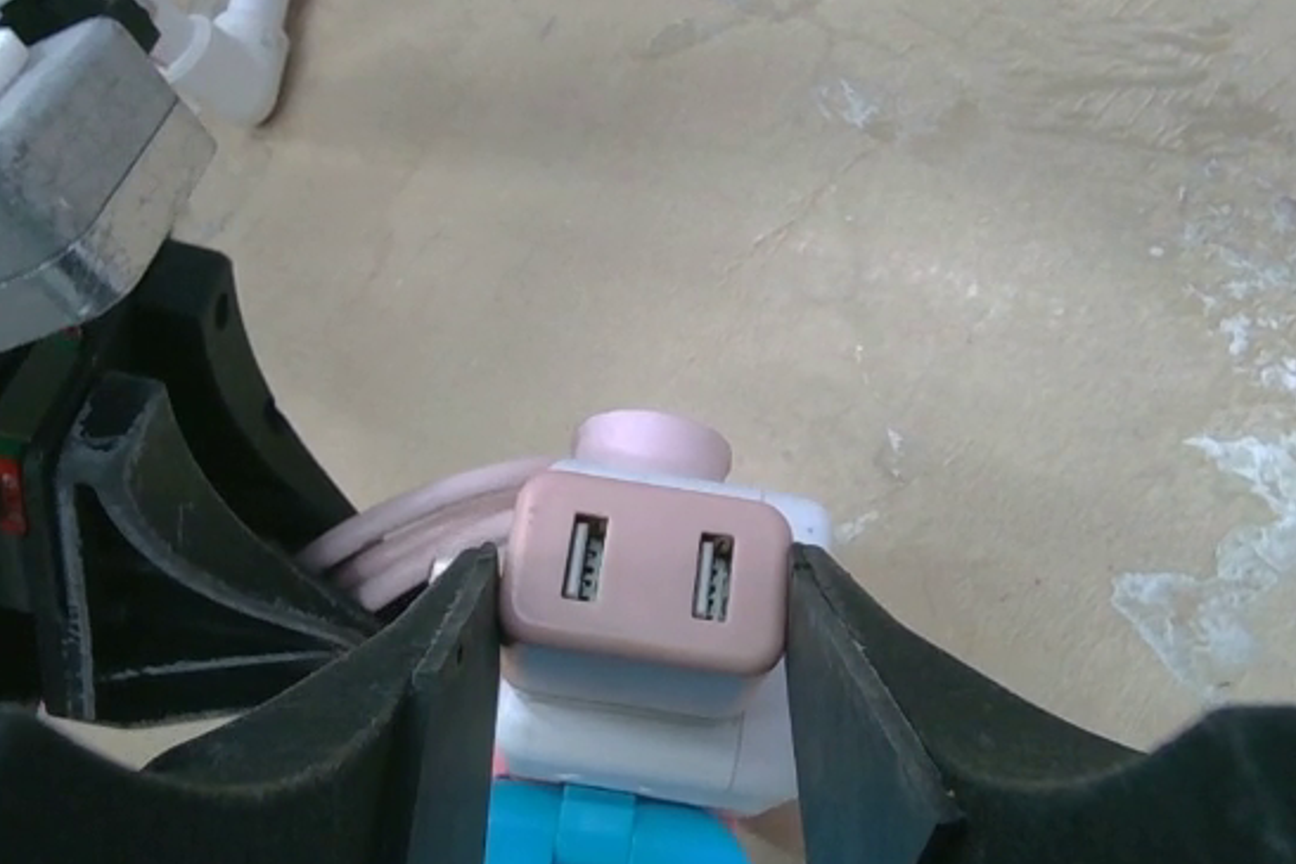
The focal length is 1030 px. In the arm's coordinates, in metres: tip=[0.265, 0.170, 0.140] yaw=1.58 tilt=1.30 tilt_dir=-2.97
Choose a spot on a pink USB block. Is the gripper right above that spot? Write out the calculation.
Pink USB block: pixel (645, 566)
Going straight down, the gripper lands at: (648, 556)
Offset right in the image ≈ 0.009 m
Offset up in the image ≈ -0.006 m
Image right, in the arm's axes = (cos(yaw), sin(yaw)) = (cos(1.58), sin(1.58)) = (-0.009, 1.000)
Image up, in the arm's axes = (-sin(yaw), cos(yaw)) = (-1.000, -0.009)
Move = offset right × image right + offset up × image up = 0.009 × (-0.009, 1.000) + (-0.006) × (-1.000, -0.009) = (0.006, 0.009) m
New position = tip + move = (0.265, 0.170) + (0.006, 0.009) = (0.271, 0.179) m
Distance to move = √(0.006² + 0.009²) = 0.011 m
Lined up (within 0.02 m)? 0.011 < 0.02, so yes
